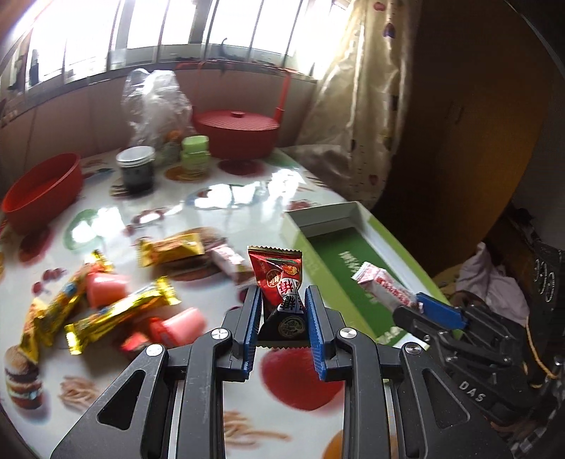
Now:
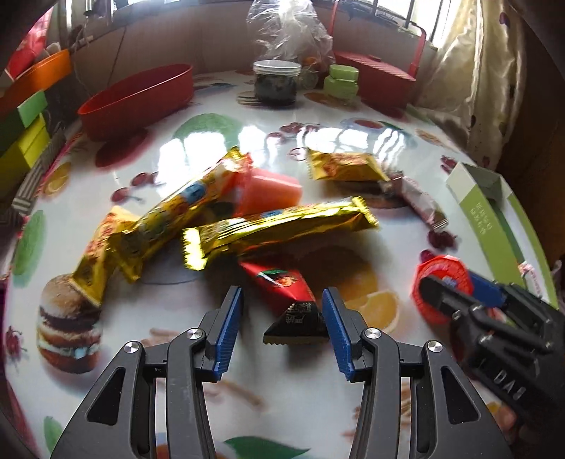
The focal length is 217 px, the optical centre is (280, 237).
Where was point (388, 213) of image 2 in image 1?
[200, 282]
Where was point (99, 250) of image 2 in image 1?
[30, 329]
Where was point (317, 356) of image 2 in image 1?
hidden
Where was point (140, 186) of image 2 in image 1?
[47, 281]
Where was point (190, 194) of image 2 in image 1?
[69, 291]
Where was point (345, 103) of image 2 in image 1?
[197, 174]
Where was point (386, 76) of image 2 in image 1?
[241, 134]
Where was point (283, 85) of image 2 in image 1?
[140, 173]
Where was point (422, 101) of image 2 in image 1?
[302, 138]
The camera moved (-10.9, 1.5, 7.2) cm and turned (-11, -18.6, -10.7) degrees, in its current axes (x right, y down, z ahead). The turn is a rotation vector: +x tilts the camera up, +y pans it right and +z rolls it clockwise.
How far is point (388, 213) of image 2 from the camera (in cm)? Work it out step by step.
In image 1: (200, 282)
Lens distortion: too large to triangulate
Depth by eye ≈ 17.4 cm
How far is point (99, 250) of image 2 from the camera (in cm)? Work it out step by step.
In image 1: (30, 329)
Lens distortion: too large to triangulate
Depth by eye ≈ 11.0 cm
